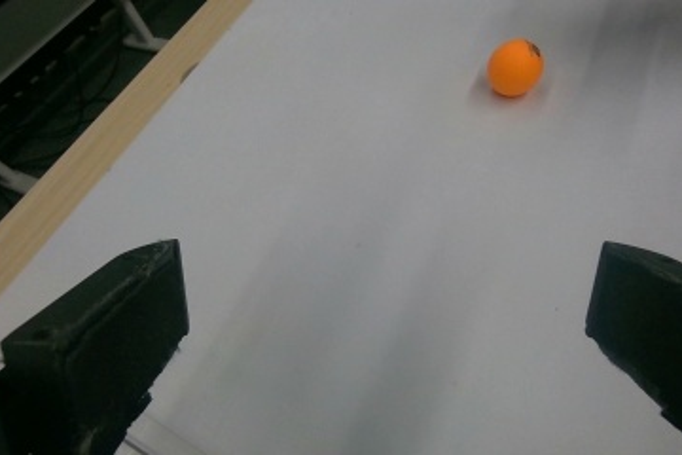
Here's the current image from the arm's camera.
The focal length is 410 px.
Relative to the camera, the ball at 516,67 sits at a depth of 30cm.
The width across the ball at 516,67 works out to 4cm.
